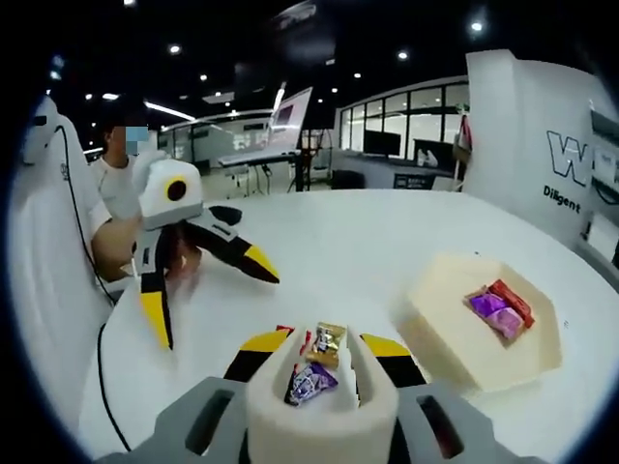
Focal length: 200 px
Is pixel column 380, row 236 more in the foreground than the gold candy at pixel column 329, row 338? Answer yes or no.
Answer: No.
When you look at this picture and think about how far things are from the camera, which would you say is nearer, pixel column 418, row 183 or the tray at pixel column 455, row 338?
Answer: tray at pixel column 455, row 338
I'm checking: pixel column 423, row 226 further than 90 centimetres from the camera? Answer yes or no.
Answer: No.
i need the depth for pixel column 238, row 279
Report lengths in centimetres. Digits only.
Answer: 24.1
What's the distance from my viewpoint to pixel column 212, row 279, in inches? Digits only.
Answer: 9.3
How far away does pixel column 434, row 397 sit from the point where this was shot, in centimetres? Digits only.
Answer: 4.3
